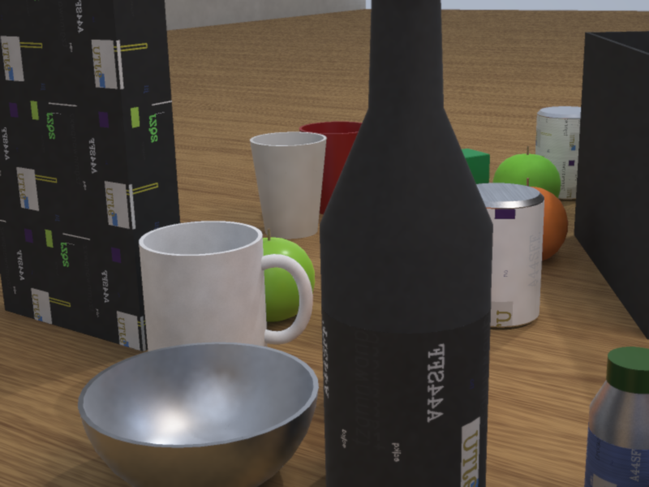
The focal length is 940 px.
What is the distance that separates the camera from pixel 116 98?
69.7 centimetres

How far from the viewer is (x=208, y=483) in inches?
19.74

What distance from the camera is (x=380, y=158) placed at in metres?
0.383

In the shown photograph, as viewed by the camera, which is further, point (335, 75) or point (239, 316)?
point (335, 75)

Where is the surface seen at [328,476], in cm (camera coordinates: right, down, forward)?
(0.2, 10.8, 43.6)

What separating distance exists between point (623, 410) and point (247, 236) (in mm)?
339

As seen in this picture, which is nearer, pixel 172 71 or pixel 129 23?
pixel 129 23

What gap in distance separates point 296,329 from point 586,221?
0.408 meters

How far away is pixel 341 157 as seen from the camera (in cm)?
111.3

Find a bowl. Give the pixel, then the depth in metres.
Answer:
[199, 412], 0.611 metres

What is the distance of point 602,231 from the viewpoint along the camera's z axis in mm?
905

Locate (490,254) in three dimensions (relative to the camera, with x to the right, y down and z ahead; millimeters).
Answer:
(71, 5, 400)

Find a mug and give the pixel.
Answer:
(212, 286)

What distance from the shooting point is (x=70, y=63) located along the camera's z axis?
2.351 feet

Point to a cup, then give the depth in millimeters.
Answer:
(290, 181), 1024 millimeters

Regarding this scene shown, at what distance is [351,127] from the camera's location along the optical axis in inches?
46.44

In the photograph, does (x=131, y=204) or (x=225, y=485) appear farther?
(x=131, y=204)

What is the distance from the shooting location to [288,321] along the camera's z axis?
81.1 centimetres

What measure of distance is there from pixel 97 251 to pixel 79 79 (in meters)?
0.137

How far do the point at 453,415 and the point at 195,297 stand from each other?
11.80 inches
